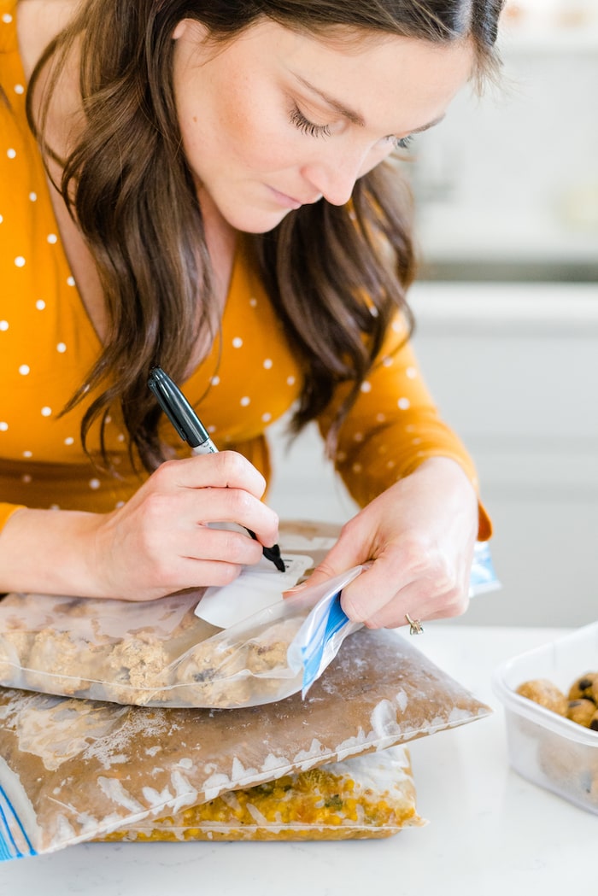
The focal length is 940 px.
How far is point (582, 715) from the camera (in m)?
0.708
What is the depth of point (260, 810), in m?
0.640
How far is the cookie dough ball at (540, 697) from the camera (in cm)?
73.1
